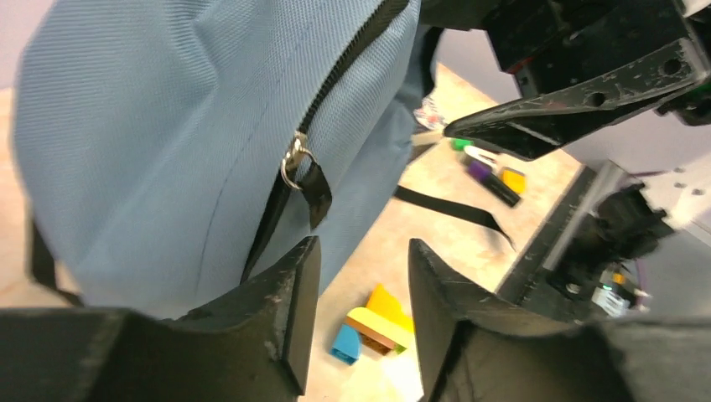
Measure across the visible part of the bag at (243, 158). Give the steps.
Real span ≈ 27.7 cm
Endpoints: (17, 158), (407, 158)
Apparent span = 407 - 17 = 390 px
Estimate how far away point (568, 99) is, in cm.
19.8
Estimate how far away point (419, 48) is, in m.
0.310
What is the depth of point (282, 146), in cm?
13.1
